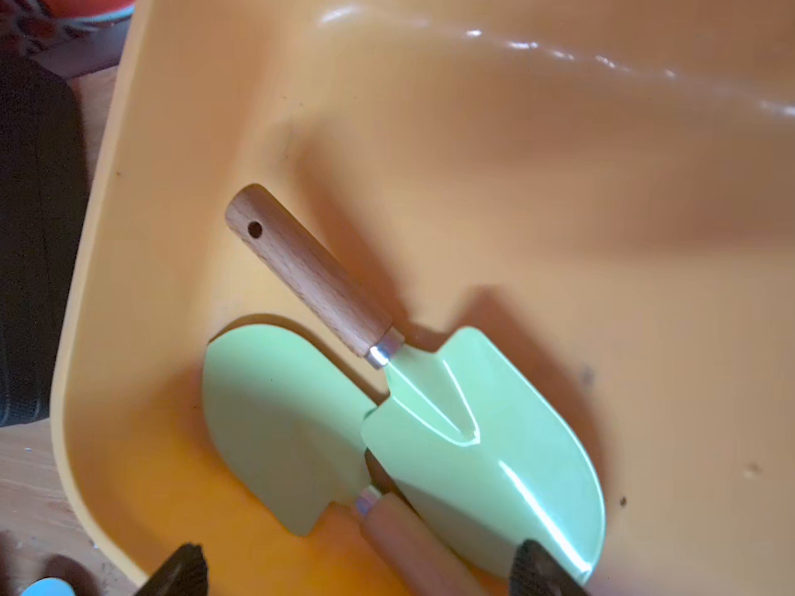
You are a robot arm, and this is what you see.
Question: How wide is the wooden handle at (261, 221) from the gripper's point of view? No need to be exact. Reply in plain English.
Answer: About 2 centimetres, judging by the image.

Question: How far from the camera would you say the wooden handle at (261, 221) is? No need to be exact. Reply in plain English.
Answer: Looks like 17 centimetres.

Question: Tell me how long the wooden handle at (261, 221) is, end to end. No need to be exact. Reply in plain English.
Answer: Roughly 8 centimetres.

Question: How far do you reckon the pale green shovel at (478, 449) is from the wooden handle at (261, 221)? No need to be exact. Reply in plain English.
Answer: Somewhere around 12 centimetres.

